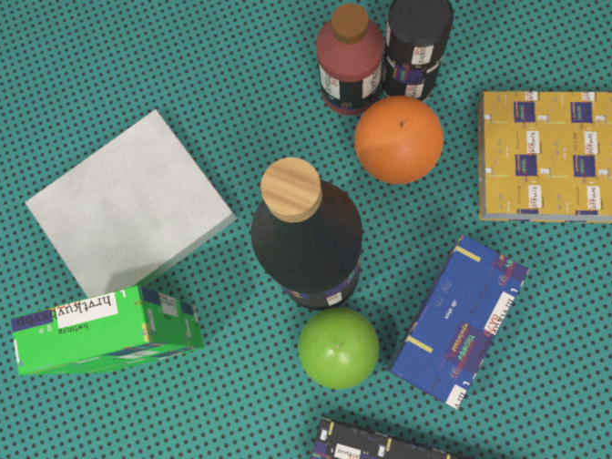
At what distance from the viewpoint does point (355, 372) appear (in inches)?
21.32

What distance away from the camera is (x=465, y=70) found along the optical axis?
0.649 meters

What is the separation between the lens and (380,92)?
2.136 feet

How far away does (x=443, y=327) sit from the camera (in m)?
0.531

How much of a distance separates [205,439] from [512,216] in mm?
351

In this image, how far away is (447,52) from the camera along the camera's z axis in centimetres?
65.5

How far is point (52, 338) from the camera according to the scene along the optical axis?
0.450 metres

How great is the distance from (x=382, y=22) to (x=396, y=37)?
0.506ft

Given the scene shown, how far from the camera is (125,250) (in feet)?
1.998

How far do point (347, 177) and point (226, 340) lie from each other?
19.6 cm

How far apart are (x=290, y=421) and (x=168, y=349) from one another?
0.458 ft

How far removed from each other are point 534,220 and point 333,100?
22.3 cm

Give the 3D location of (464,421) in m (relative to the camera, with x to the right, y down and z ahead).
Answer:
(0.143, 0.173, 0.581)

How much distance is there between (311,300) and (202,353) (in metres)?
0.156

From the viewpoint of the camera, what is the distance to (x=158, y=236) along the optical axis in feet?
2.000

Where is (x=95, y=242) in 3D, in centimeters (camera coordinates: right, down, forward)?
(-20.0, 1.3, 61.3)

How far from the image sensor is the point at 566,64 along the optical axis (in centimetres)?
64.3

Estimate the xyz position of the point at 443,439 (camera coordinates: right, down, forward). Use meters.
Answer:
(0.124, 0.188, 0.579)

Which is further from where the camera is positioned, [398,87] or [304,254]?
[398,87]

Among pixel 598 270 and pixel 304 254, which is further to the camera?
pixel 598 270
